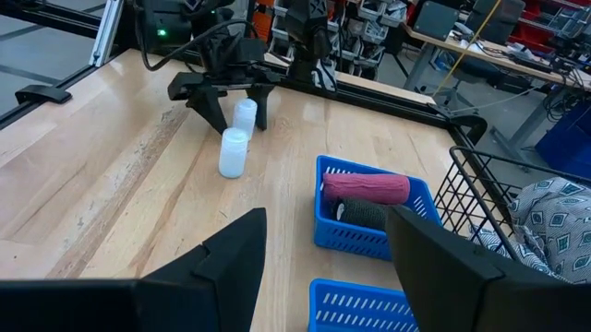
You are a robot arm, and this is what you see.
can u tell if the small white bottle at (235,137) is left or right of gripper
Reply in plain English.
Pretty sure it's left.
What direction, left or right, puts the gripper in line with the grey-blue patterned cloth at (550,207)? Reply in plain English.
My answer: right.
What's the camera's distance to the small white bottle at (235,137)? Reply in plain English.
Depth: 38 centimetres.
How far forward along the gripper's axis does the grey-blue patterned cloth at (550,207) sit relative to the gripper's fingertips? Reply in plain English.
21 centimetres ahead.
